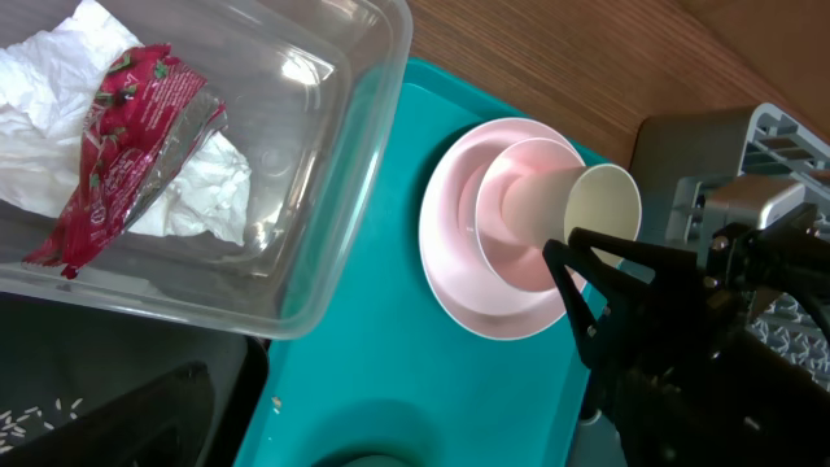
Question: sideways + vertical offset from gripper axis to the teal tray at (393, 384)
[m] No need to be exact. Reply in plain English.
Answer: 0.02 m to the left and 0.19 m down to line up with the teal tray.

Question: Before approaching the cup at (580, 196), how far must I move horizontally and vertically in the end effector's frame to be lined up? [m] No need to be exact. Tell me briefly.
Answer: Go 0.12 m to the right and 0.04 m down.

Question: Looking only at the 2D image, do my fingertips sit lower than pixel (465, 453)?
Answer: No.

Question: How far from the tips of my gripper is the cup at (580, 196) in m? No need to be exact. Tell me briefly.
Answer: My estimate: 0.24 m.

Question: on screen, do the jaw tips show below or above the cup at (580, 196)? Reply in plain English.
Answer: In the picture, the jaw tips are below the cup at (580, 196).

